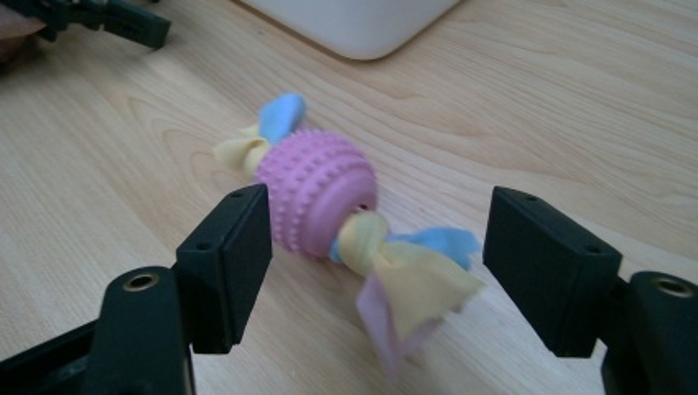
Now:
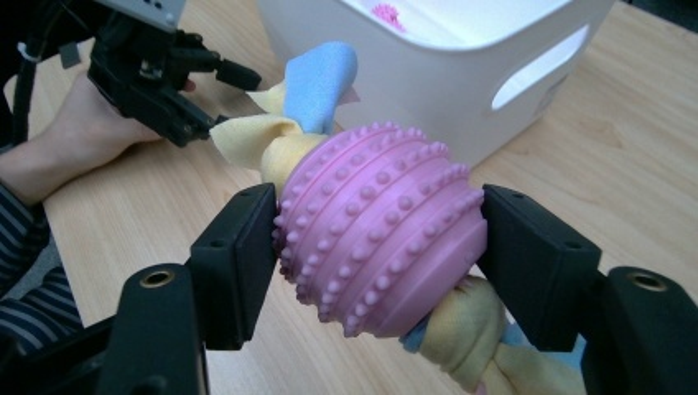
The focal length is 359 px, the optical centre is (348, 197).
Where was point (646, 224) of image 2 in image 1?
[605, 63]
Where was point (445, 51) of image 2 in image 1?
out of view
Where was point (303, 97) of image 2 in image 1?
moved
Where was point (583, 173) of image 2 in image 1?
[533, 30]
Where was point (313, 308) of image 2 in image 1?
hidden
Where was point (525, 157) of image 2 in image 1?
[472, 24]
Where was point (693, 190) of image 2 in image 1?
[640, 30]
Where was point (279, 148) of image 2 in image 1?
moved
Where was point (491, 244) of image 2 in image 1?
on the gripper
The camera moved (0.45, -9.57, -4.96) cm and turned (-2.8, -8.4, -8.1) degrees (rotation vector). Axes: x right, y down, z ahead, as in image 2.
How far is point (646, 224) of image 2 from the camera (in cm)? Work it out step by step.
Same point in image 1: (605, 63)
Lens distortion: small
With the camera's turn undone = (605, 63) rotated by (2.8, 8.4, 8.1) degrees = (722, 71)
Disparity in y = 71 - 224 = -153 px
Pixels from centre = 71 - 197 = -126 px
Depth = (focal length × move down - pixels from centre × move ahead) / disparity = (359 × (-9.57) - (-126) × (-4.96)) / (-153) = (-3435.63 - 624.96) / (-153) = -4060.59 / (-153) = 26.5 cm
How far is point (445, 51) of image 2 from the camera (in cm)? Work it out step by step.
Same point in image 1: out of view, so can't triangulate
Depth by eye ≈ 16.1 cm
